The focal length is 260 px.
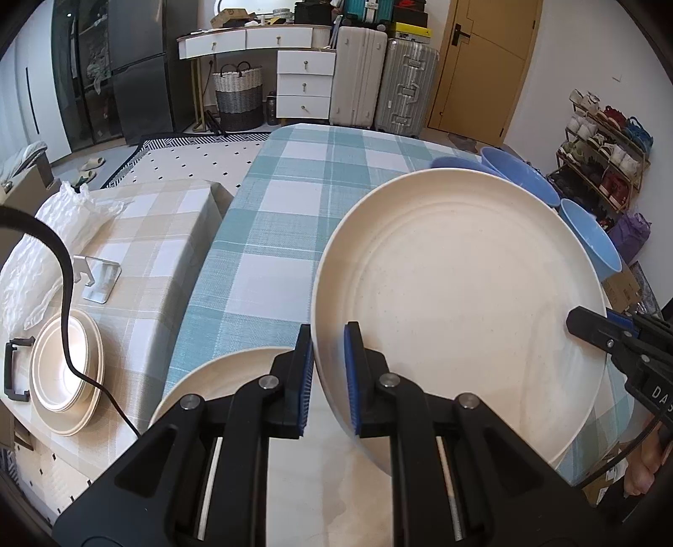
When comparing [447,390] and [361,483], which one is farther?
[361,483]

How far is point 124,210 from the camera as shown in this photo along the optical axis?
0.50 m

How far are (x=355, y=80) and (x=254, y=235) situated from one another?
75.79 inches

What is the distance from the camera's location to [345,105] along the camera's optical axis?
181.5 centimetres

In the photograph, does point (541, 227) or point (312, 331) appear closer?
point (312, 331)

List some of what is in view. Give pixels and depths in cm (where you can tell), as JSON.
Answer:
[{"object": "beige checked cloth", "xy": [160, 236], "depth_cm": 46.6}, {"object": "tablecloth", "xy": [274, 251], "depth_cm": 32.4}, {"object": "brushed metal stand", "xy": [98, 278]}, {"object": "raised plate", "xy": [463, 303], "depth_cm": 13.7}, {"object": "checked desk", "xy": [286, 202], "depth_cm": 39.4}]

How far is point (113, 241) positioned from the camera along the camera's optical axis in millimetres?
436

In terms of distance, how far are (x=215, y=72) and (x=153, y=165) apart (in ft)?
3.45

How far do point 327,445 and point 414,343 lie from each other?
0.418ft

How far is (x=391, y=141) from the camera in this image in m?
0.63

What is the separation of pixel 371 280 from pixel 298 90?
2108mm

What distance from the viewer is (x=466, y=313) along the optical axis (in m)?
0.13

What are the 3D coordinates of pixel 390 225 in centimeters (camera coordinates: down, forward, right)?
(-2.6, 16.6, 4.0)

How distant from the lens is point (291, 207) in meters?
0.39

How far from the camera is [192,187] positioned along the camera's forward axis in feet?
1.93

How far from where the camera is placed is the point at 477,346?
0.407ft

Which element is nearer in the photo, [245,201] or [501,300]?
[501,300]

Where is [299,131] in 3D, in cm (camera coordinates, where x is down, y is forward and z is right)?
(-34.5, 60.0, -7.8)
